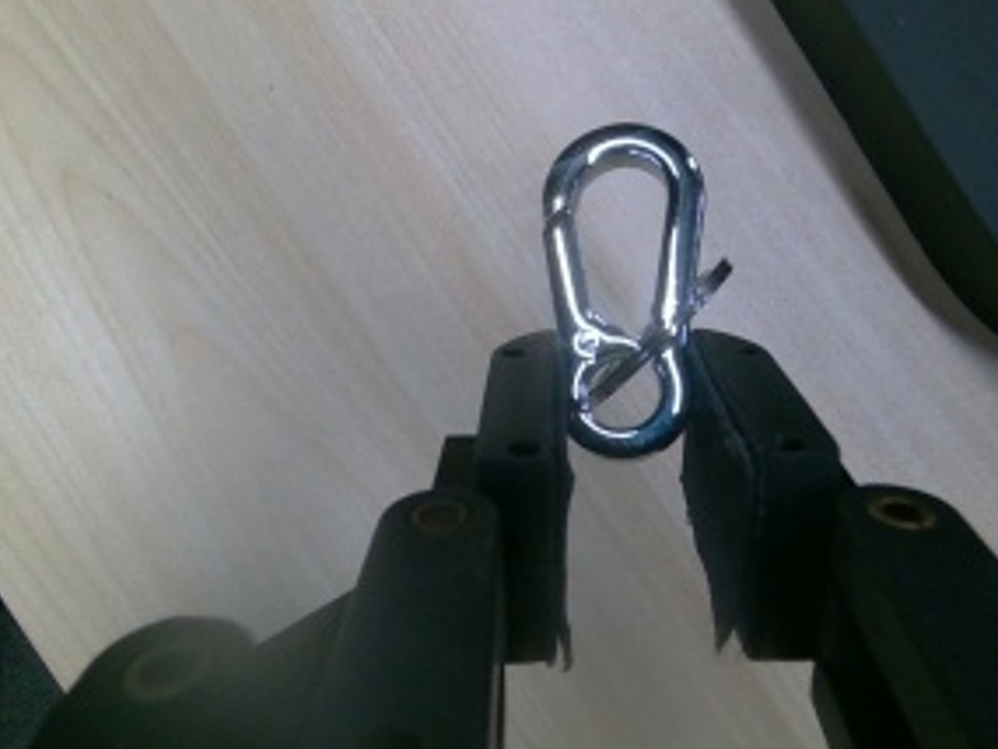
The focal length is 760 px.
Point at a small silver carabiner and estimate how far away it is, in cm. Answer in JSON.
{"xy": [604, 358], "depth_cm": 10.2}
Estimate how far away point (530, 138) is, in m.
0.167
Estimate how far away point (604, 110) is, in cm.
16.6
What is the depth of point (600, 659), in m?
0.170
